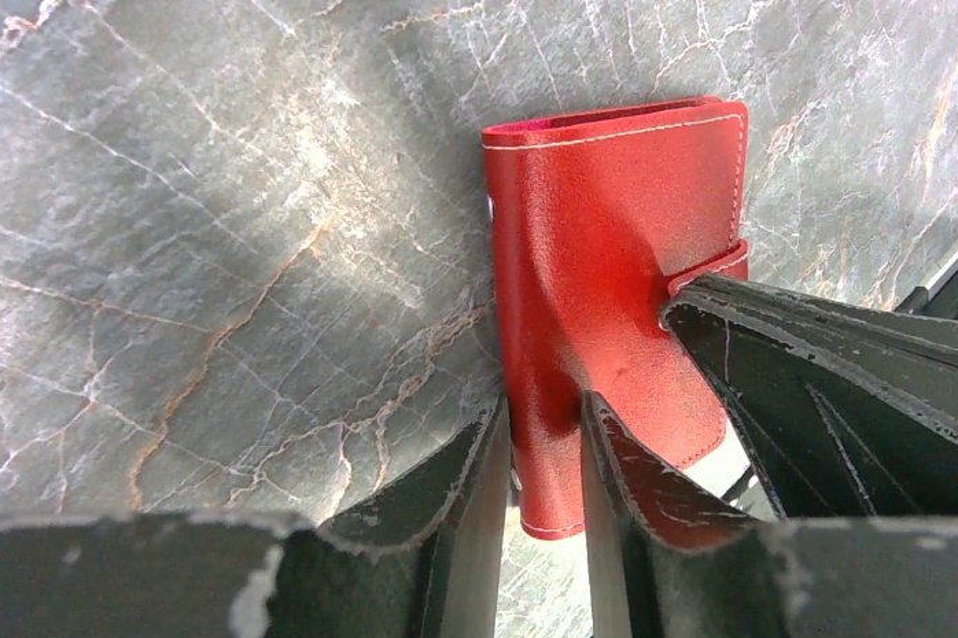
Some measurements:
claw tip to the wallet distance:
57 millimeters
